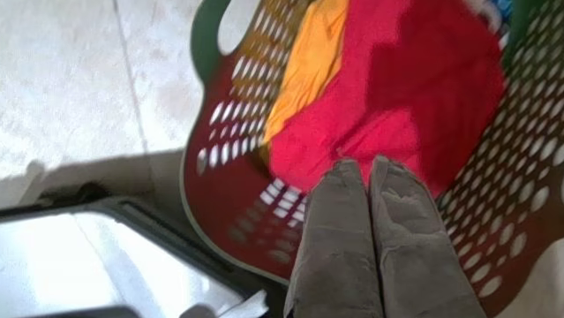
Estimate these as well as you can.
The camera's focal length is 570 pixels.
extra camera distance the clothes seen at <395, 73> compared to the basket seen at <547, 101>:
99 mm.
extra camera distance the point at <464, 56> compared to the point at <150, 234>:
84 mm.
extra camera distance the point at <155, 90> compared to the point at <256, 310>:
260 mm.
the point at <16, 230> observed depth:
523 mm.
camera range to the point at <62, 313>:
531 mm.
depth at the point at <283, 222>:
553 mm.
